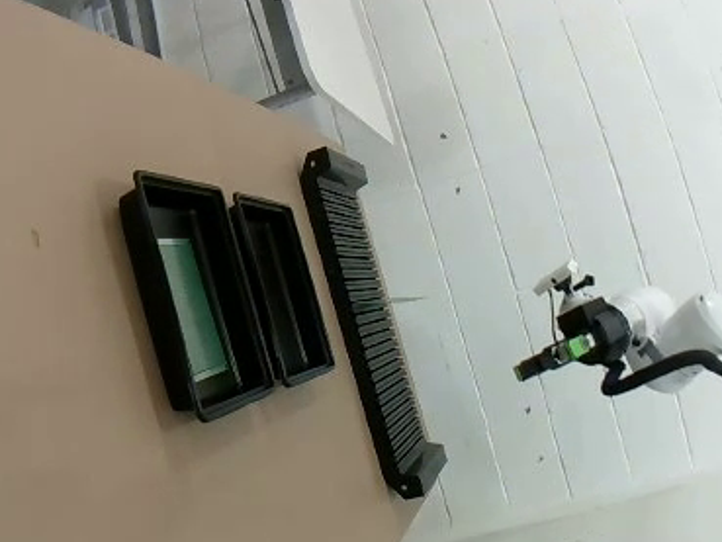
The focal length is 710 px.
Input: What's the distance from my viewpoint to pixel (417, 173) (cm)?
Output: 213.9 centimeters.
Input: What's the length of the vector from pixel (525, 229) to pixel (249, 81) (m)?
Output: 1.126 meters.
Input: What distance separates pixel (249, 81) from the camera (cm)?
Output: 246.6 centimeters.
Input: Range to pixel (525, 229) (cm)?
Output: 203.5 centimeters.
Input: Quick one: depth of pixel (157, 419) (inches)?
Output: 18.8 inches.
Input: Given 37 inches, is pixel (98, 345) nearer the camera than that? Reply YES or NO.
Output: YES.
